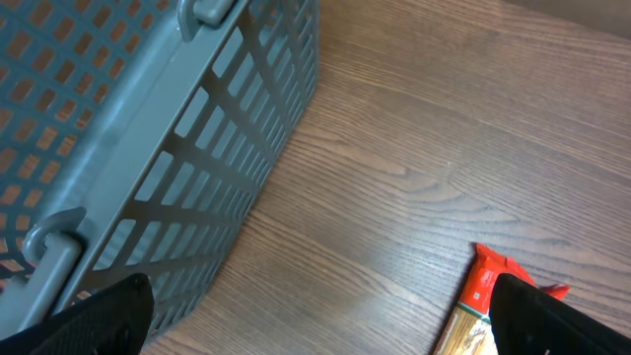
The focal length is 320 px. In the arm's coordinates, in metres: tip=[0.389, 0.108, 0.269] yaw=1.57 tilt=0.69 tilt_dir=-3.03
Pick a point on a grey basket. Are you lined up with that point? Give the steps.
Grey basket: pixel (156, 97)
Spot straight below the gripper: (338, 263)
Offset right in the image: about -0.071 m
Offset up in the image: about 0.076 m
Image right, in the arm's axes = (cos(yaw), sin(yaw)) = (cos(1.57), sin(1.57)) = (0.001, 1.000)
Image up, in the arm's axes = (-sin(yaw), cos(yaw)) = (-1.000, 0.001)
Move = offset right * image right + offset up * image up = -0.071 * (0.001, 1.000) + 0.076 * (-1.000, 0.001) = (-0.076, -0.071) m
New position = tip + move = (0.389, 0.108) + (-0.076, -0.071) = (0.313, 0.037) m
Length of the move = sqrt((-0.076)^2 + (-0.071)^2) = 0.104 m
Lined up (within 0.02 m)? 0.104 >= 0.02, so no
